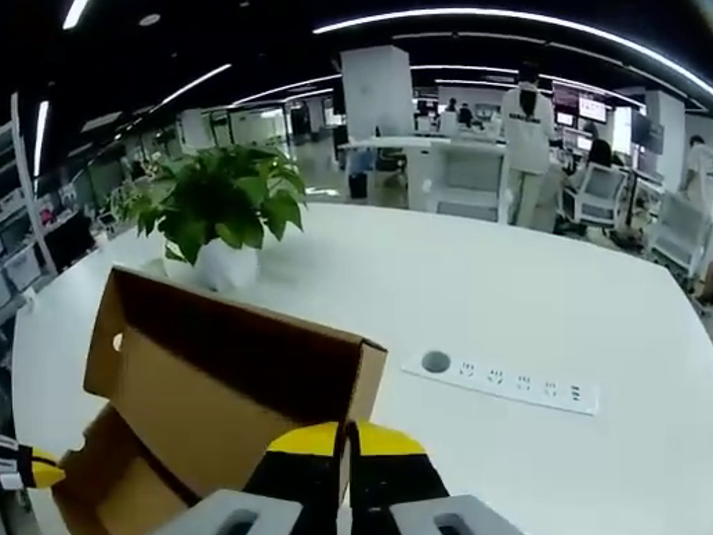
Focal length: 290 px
Prompt: need distance the table @ (553, 458) to the potted green plant @ (221, 216)
I need it in metres.
Response: Somewhere around 0.606 m.

Prompt: closest to cam between the potted green plant @ (221, 216) and the table @ (553, 458)?
Response: Should be the table.

Prompt: So how far away from us is the white power strip @ (505, 382) in this picture in metres?
Response: Approximately 0.331 m.

Prompt: what depth is point (393, 149) at
I need it in metres.
Response: Close to 4.136 m.

